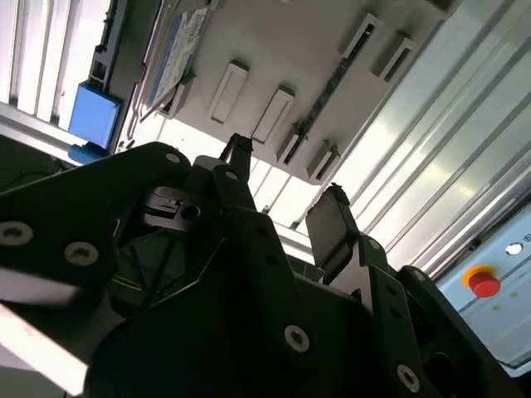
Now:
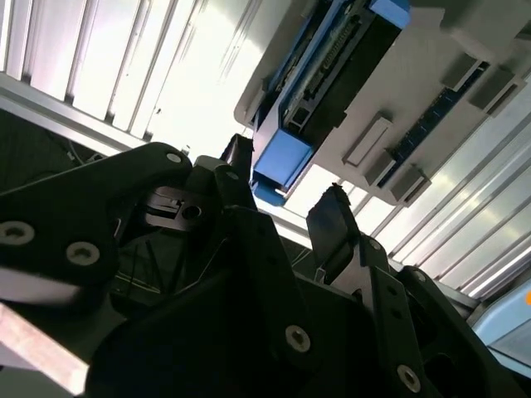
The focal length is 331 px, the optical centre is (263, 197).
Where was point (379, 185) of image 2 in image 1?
[286, 162]
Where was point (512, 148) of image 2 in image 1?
[429, 120]
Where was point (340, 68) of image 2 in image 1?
[118, 14]
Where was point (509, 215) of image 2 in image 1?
[438, 194]
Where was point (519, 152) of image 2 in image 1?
[438, 125]
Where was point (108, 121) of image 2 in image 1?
[13, 105]
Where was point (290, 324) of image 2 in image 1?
on the gripper
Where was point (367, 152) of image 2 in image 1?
[272, 128]
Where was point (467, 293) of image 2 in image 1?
hidden
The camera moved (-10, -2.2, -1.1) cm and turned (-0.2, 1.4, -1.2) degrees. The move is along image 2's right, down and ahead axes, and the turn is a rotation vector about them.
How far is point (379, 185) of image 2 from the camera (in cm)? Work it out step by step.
In image 1: (286, 162)
Lens distortion: small
With the camera's turn undone = (286, 162) rotated by (0.2, -1.4, 1.2) degrees = (279, 161)
Disparity in x = 279 - 379 = -100 px
Pixels from centre = 279 - 263 = 16 px
Depth = (focal length * move right - pixels from centre * move ahead) / disparity = (331 * (-10) - 16 * (-1.1)) / (-100) = (-3310 - (-17.6)) / (-100) = -3292.4 / (-100) = 32.9 cm
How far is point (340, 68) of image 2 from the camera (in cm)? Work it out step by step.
In image 1: (118, 14)
Lens distortion: small
With the camera's turn undone = (118, 14) rotated by (0.2, -1.4, 1.2) degrees = (112, 7)
Disparity in x = 112 - 340 = -228 px
Pixels from centre = 112 - 263 = -151 px
Depth = (focal length * move right - pixels from centre * move ahead) / disparity = (331 * (-10) - (-151) * (-1.1)) / (-228) = (-3310 - 166.1) / (-228) = -3476.1 / (-228) = 15.2 cm
